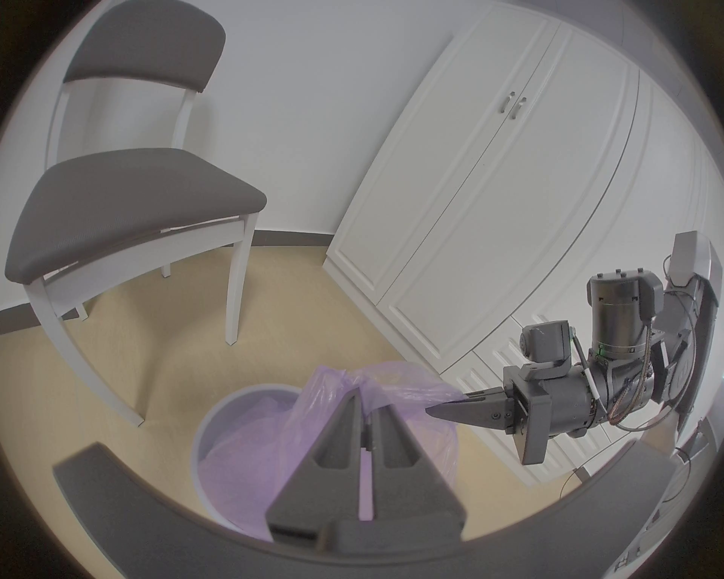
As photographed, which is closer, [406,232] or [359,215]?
[406,232]

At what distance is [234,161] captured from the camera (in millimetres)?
571

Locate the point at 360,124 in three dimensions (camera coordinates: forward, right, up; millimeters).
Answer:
(783, -2, 818)

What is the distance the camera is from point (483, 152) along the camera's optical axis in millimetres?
503

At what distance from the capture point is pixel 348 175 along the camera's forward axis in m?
0.99

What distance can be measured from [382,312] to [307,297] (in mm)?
336

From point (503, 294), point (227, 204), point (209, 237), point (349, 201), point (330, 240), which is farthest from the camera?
point (330, 240)

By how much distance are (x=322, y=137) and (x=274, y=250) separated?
0.60 metres

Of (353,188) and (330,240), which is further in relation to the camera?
(330,240)

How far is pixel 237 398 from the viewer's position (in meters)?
0.23

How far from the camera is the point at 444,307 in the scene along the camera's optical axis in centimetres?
68.4

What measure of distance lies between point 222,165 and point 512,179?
1.00 metres

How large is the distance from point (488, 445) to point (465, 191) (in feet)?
3.37

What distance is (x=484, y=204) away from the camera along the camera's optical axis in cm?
54.2

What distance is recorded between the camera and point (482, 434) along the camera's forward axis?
2.051 feet

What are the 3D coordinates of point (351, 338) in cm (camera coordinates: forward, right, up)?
(77.5, -3.8, -19.2)

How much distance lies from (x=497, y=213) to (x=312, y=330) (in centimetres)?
75.6

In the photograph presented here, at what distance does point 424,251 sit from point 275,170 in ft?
2.31

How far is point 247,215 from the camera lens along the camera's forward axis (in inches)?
11.81

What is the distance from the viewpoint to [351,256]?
920 millimetres

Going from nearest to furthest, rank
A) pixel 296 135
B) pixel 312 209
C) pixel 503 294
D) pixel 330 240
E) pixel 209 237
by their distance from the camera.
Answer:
pixel 209 237, pixel 503 294, pixel 296 135, pixel 312 209, pixel 330 240

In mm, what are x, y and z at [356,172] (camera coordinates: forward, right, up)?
(1005, -26, 671)

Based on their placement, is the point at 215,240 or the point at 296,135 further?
the point at 296,135
